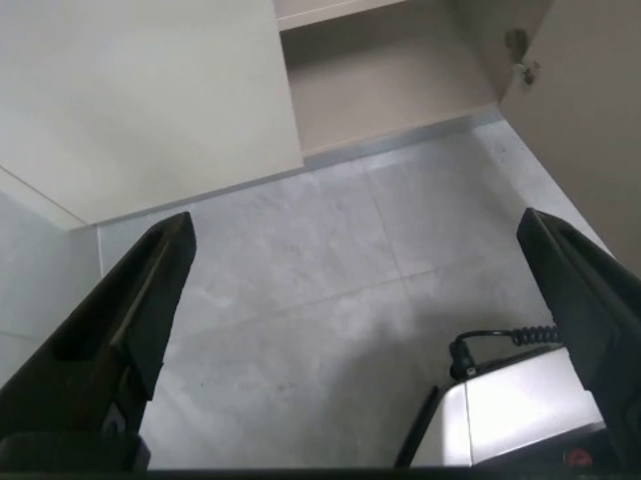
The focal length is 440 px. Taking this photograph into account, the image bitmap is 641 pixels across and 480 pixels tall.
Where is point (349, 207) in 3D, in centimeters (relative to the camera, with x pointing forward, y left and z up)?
(88.4, -5.8, 6.6)

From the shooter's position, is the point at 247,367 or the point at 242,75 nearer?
the point at 242,75

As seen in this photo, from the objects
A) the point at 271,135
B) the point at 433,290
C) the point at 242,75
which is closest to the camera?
the point at 242,75

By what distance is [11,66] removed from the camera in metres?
0.447

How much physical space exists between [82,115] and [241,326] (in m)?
0.442

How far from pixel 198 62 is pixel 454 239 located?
0.565 metres

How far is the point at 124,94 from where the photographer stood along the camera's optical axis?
1.721 feet

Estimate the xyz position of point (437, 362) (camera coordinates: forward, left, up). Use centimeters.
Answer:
(76.8, -20.8, -21.7)

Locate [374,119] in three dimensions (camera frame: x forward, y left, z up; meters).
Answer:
(0.808, -0.100, 0.223)

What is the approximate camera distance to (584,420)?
1.663 ft

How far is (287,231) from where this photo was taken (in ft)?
2.860

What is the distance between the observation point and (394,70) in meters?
0.841

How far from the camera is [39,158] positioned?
0.579 metres

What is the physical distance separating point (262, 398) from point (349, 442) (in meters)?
0.167

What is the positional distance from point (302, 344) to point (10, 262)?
469mm

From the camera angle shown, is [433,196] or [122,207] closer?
[122,207]

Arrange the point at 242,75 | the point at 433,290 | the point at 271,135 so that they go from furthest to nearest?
the point at 433,290 > the point at 271,135 > the point at 242,75

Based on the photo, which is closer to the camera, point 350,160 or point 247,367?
point 247,367

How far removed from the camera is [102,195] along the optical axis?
0.693 meters

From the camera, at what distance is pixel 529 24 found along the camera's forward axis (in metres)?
0.663

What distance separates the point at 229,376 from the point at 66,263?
33.9 centimetres

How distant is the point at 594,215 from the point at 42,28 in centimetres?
77.9

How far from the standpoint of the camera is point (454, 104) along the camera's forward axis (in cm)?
80.5
